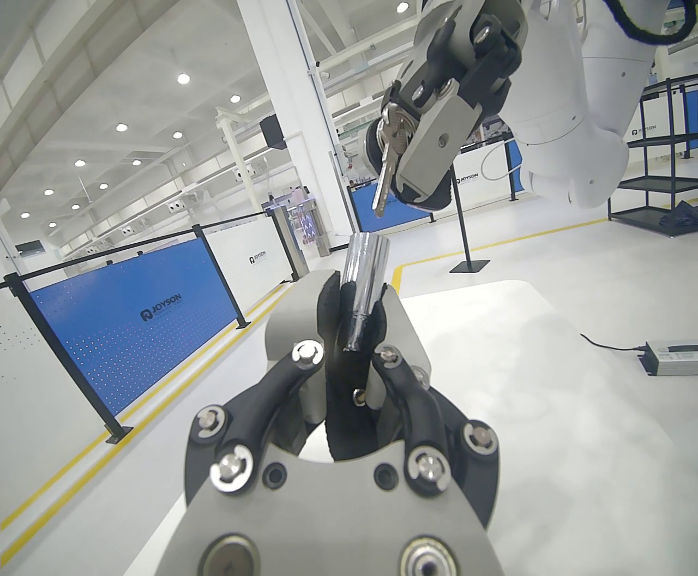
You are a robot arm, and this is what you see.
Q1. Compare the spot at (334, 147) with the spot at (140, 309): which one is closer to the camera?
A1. spot at (140, 309)

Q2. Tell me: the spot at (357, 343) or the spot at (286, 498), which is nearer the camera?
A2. spot at (286, 498)

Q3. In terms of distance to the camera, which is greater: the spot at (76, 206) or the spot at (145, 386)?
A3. spot at (76, 206)

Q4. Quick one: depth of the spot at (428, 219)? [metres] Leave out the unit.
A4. 5.04

